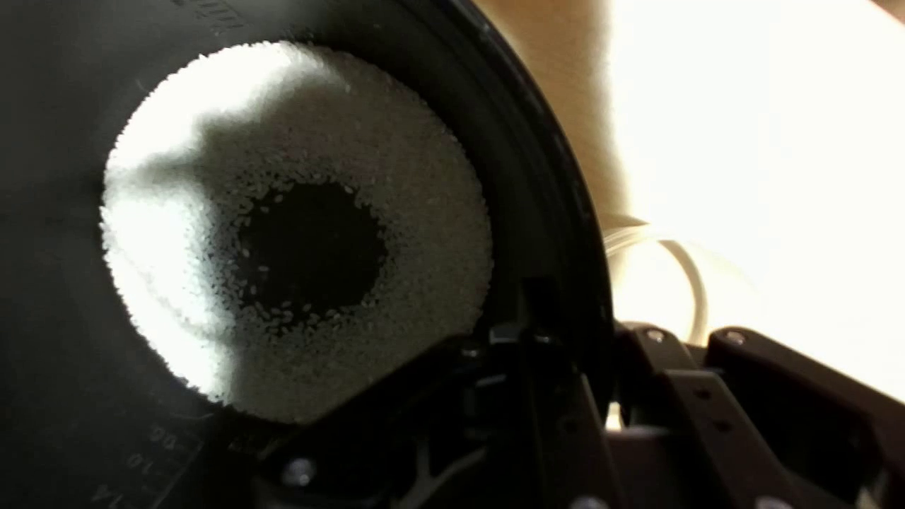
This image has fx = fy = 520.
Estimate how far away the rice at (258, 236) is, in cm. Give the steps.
True size ~ 15.7 cm
Opposite edges: (128, 310), (447, 130)
Size in pixels = sqrt((447 - 128)**2 + (310 - 130)**2) = 366 px
Distance from the camera = focal length * true size / size in pixels = 520 * 15.7 / 366 = 22.3 cm
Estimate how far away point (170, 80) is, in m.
0.203
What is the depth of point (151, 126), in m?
0.208
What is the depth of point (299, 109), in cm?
20.6
